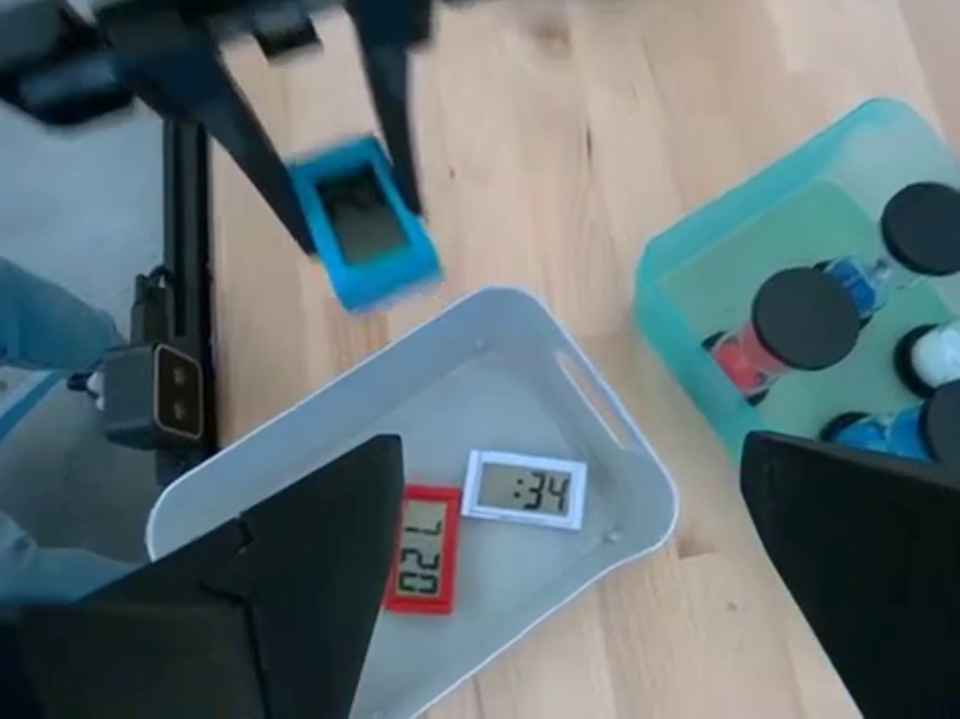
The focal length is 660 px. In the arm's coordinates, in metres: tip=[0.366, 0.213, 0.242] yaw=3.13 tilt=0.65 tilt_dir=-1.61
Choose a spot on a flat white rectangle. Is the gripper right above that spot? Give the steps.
Flat white rectangle: at (525, 489)
Spot straight below the gripper: (533, 520)
Gap right in the picture ~ -0.003 m
Gap up in the picture ~ 0.015 m
Picture right, in the arm's axes = (cos(yaw), sin(yaw)) = (cos(3.13), sin(3.13)) = (-1.000, 0.012)
Picture up, in the arm's axes = (-sin(yaw), cos(yaw)) = (-0.012, -1.000)
Move = gap right * picture right + gap up * picture up = -0.003 * (-1.000, 0.012) + 0.015 * (-0.012, -1.000) = (0.003, -0.015) m
Target = tip + move = (0.366, 0.213) + (0.003, -0.015) = (0.369, 0.198) m
Length of the move = sqrt(0.003**2 + (-0.015)**2) = 0.015 m
Lined up (within 0.02 m)? 0.015 < 0.02, so yes
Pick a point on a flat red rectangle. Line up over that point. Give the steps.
Flat red rectangle: at (418, 549)
Spot straight below the gripper: (533, 520)
Gap right in the picture ~ -0.058 m
Gap up in the picture ~ -0.015 m
Picture right, in the arm's axes = (cos(yaw), sin(yaw)) = (cos(3.13), sin(3.13)) = (-1.000, 0.012)
Picture up, in the arm's axes = (-sin(yaw), cos(yaw)) = (-0.012, -1.000)
Move = gap right * picture right + gap up * picture up = -0.058 * (-1.000, 0.012) + (-0.015) * (-0.012, -1.000) = (0.058, 0.014) m
Target = tip + move = (0.366, 0.213) + (0.058, 0.014) = (0.424, 0.227) m
Length of the move = sqrt(0.058**2 + 0.014**2) = 0.060 m
Lined up before the move (within 0.02 m)? 0.060 >= 0.02, so no
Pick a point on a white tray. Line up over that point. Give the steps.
White tray: at (574, 406)
Spot straight below the gripper: (533, 520)
Gap right in the picture ~ 0.021 m
Gap up in the picture ~ 0.056 m
Picture right, in the arm's axes = (cos(yaw), sin(yaw)) = (cos(3.13), sin(3.13)) = (-1.000, 0.012)
Picture up, in the arm's axes = (-sin(yaw), cos(yaw)) = (-0.012, -1.000)
Move = gap right * picture right + gap up * picture up = 0.021 * (-1.000, 0.012) + 0.056 * (-0.012, -1.000) = (-0.022, -0.056) m
Target = tip + move = (0.366, 0.213) + (-0.022, -0.056) = (0.344, 0.157) m
Length of the move = sqrt((-0.022)**2 + (-0.056)**2) = 0.060 m
Lined up before the move (within 0.02 m)? 0.060 >= 0.02, so no
